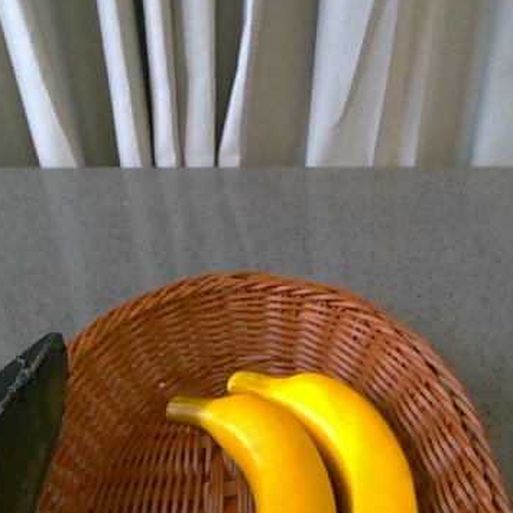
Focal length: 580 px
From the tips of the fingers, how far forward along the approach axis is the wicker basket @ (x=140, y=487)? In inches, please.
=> 5 in
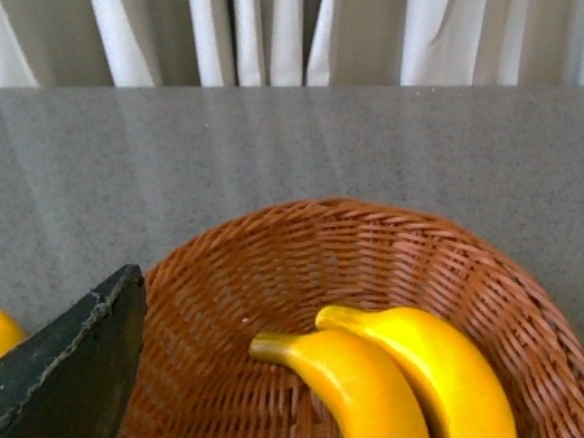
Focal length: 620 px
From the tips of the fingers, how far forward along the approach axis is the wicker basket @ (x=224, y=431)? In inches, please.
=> 5 in
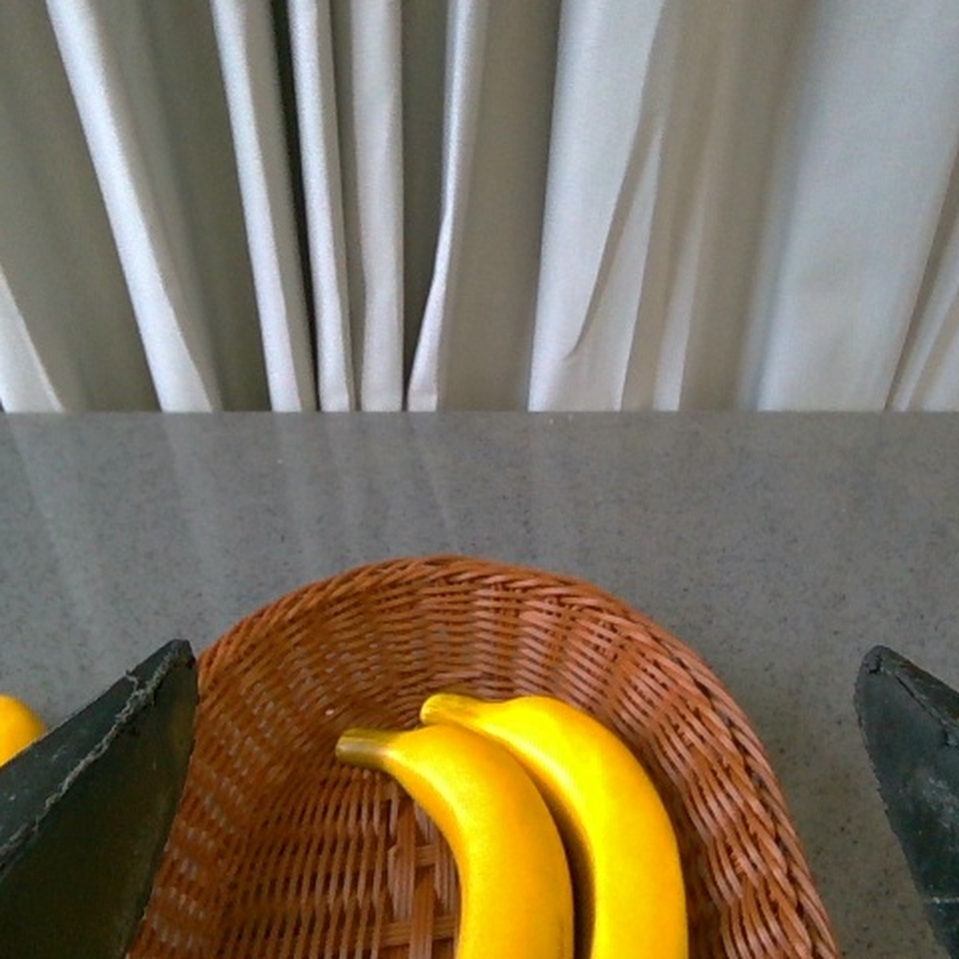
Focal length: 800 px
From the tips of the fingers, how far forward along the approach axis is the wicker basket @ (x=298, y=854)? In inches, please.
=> 5 in
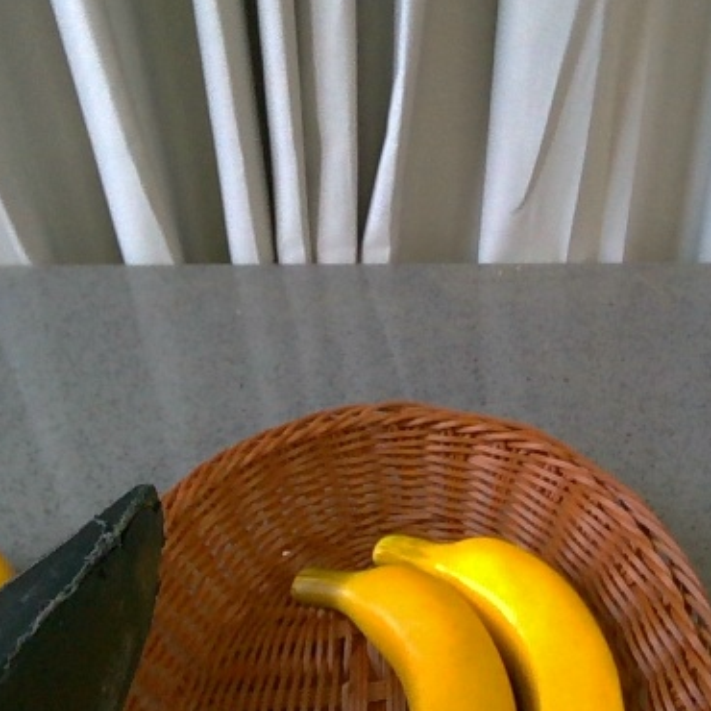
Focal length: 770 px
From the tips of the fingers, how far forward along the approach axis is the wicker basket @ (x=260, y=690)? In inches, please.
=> 5 in
